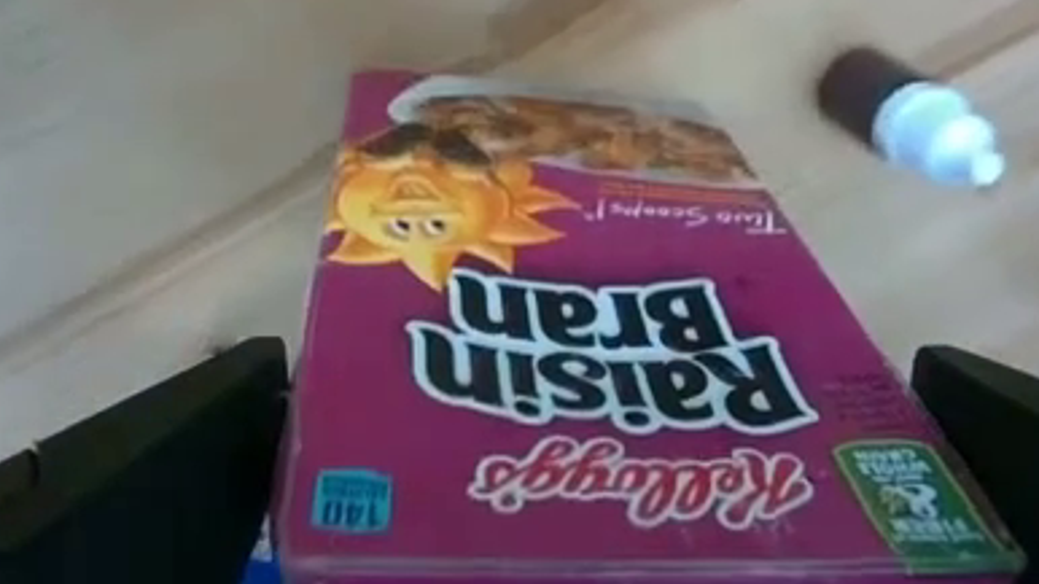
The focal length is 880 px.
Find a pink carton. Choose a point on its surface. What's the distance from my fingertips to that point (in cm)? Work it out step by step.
Where the fingertips would meet: at (604, 379), depth ≈ 11.0 cm
Pink carton: at (604, 440), depth ≈ 8.3 cm
Forward = object depth - fingertip depth = 8.3 - 11.0 = -2.7 cm
Right of the fingertips ≈ -0.3 cm
Down from the fingertips ≈ 0.1 cm
Total distance = √(forward² + right² + down²) = √((-2.7)² + (-0.3)² + 0.1²) = 2.7 cm
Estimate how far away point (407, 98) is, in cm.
15.3
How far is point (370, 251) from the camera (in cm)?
10.8
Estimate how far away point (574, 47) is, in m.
0.18
